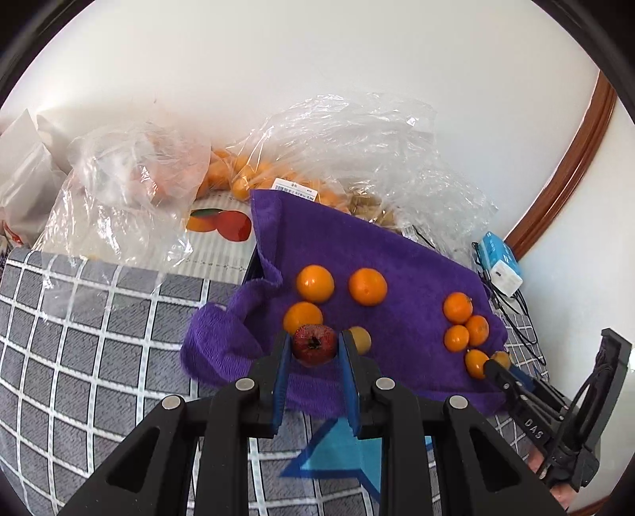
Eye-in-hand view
(1) Has point (512,284) got more than 0.21 meters of space between it and the camera? Answer yes or no.
Solution: yes
(2) Which has the larger depth value, point (266,96) or point (170,347)?
Solution: point (266,96)
(3) What depth would a depth sensor at the camera report for point (193,116), in m?
Solution: 0.276 meters
(4) For the log: distance between point (512,284) and point (170,347), in m?
Solution: 0.587 meters
(5) Tell me which of point (180,243) and point (370,81) sits nearer to the lens.
Solution: point (180,243)
(6) Estimate the real-world distance between point (184,317) and point (370,81). Measure in m.
Solution: 0.382 meters
(7) Now find how far point (266,96) is from point (180,243). Measure in m.
Solution: 0.255 meters
(8) please estimate depth for point (184,317)
Measure in m.
Solution: 0.175 meters
